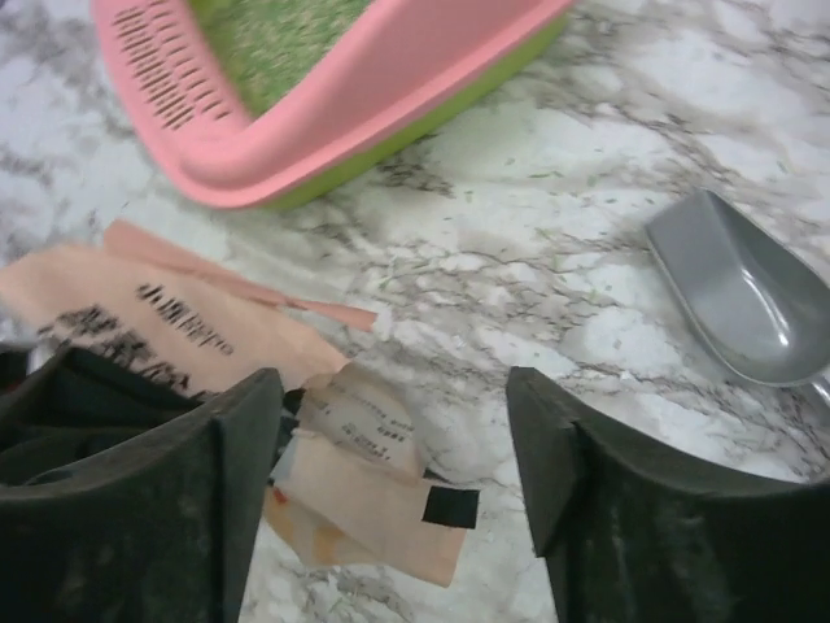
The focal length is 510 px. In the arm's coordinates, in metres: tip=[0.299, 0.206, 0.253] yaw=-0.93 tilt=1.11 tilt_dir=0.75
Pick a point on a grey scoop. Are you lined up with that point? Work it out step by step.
Grey scoop: pixel (739, 299)
Spot straight below the gripper: (469, 406)
Offset right in the image ≈ 0.193 m
Offset up in the image ≈ 0.070 m
Image right, in the arm's axes = (cos(yaw), sin(yaw)) = (cos(-0.93), sin(-0.93)) = (0.598, -0.802)
Image up, in the arm's axes = (-sin(yaw), cos(yaw)) = (0.802, 0.598)
Move = offset right × image right + offset up × image up = 0.193 × (0.598, -0.802) + 0.070 × (0.802, 0.598) = (0.172, -0.113) m
Goal = tip + move = (0.299, 0.206) + (0.172, -0.113) = (0.471, 0.093) m
Length of the move = √(0.172² + (-0.113)²) = 0.206 m
Lined up (within 0.02 m)? 0.206 ≥ 0.02, so no
